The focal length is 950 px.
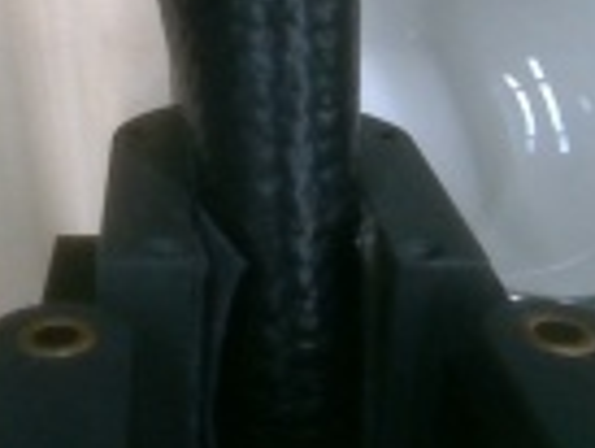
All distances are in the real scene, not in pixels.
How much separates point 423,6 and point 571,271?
0.10 meters

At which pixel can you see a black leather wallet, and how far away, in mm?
(245,10), 87 mm

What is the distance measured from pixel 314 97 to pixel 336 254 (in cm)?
1.5

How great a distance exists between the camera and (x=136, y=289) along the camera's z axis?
0.08 meters

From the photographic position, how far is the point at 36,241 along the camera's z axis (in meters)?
0.28

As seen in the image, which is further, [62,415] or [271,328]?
[271,328]

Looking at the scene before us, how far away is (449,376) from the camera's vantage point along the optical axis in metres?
0.08

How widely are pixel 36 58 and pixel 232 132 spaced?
0.22 m

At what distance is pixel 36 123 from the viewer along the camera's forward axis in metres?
0.28

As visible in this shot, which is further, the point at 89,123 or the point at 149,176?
the point at 89,123

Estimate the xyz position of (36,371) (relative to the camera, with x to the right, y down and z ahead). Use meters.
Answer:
(-0.018, 0.010, 0.066)

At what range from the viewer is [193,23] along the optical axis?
8.9 centimetres

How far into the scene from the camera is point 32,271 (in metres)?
0.28

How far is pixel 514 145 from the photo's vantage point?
28.2 cm

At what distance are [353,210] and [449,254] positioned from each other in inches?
0.50

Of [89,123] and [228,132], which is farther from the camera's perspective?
[89,123]

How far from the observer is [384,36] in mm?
299

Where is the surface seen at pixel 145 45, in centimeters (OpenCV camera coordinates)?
(-5.0, -5.8, 30.0)
